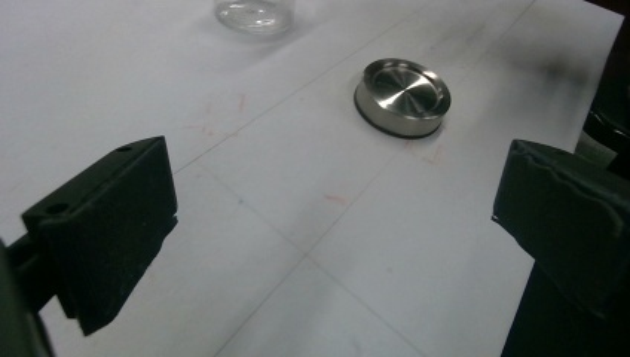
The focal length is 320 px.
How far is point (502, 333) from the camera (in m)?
0.170
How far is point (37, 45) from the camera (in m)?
0.241
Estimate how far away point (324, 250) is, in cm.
18.2
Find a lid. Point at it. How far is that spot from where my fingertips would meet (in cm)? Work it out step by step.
Where the fingertips would meet: pixel (329, 164), depth ≈ 10.8 cm
Lid: pixel (401, 97), depth ≈ 24.5 cm
Ahead = object depth - fingertip depth = 24.5 - 10.8 = 13.7 cm
Right of the fingertips ≈ 6.1 cm
Down from the fingertips ≈ -5.7 cm
Straight-line distance = sqrt(ahead^2 + right^2 + down^2) = sqrt(13.7^2 + 6.1^2 + (-5.7)^2) = 16.0 cm
